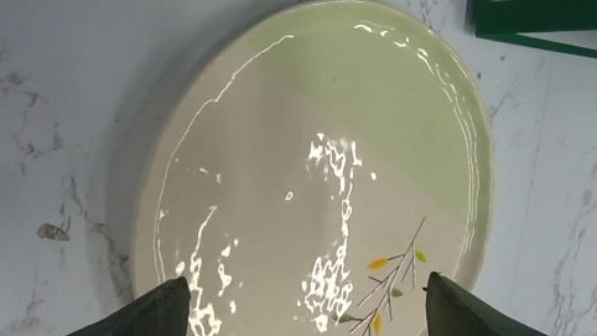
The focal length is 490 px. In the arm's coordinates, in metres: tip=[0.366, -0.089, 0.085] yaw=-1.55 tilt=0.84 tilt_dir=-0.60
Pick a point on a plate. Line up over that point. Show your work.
Plate: pixel (318, 176)
Spot straight below the gripper: (213, 238)
Offset right in the picture: about 0.055 m
Offset up in the picture: about 0.023 m
Picture right, in the arm's axes = (cos(yaw), sin(yaw)) = (cos(-1.55), sin(-1.55)) = (0.021, -1.000)
Picture up, in the arm's axes = (-sin(yaw), cos(yaw)) = (1.000, 0.021)
Move = offset right * picture right + offset up * picture up = 0.055 * (0.021, -1.000) + 0.023 * (1.000, 0.021) = (0.024, -0.055) m
Goal = tip + move = (0.366, -0.089) + (0.024, -0.055) = (0.390, -0.144) m
Length of the move = sqrt(0.024^2 + (-0.055)^2) = 0.060 m
Lined up before the move (within 0.02 m)? 0.060 >= 0.02, so no
